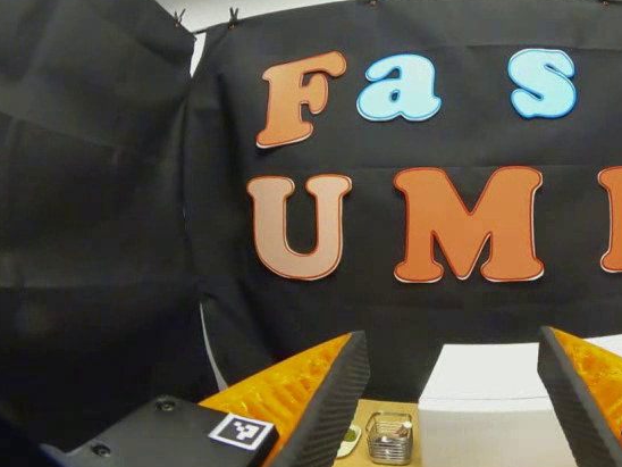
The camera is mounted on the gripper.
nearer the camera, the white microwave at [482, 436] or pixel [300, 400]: pixel [300, 400]
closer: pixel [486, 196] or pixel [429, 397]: pixel [429, 397]
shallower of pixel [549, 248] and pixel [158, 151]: pixel [549, 248]
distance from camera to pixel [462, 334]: 82.8 cm
